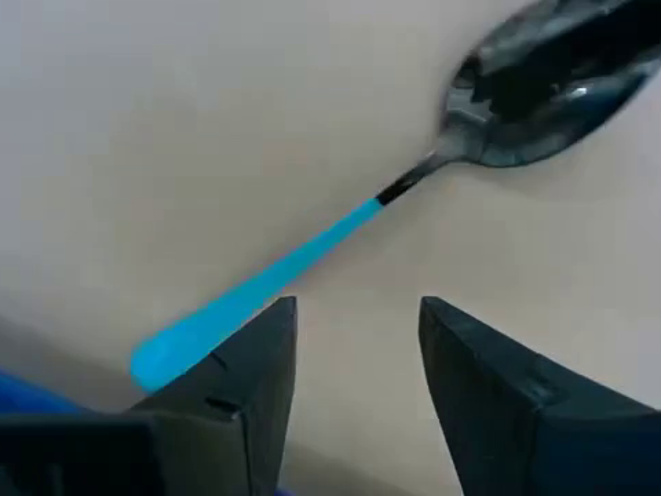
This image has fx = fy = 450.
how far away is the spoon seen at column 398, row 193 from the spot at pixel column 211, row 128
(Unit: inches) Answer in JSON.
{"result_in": 2.8}
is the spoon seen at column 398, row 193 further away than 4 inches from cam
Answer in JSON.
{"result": true}
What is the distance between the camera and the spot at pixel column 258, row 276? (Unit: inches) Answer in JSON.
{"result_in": 6.5}
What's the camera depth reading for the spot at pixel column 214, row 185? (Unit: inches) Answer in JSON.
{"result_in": 6.4}
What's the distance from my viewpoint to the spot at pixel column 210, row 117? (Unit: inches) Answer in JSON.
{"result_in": 6.3}
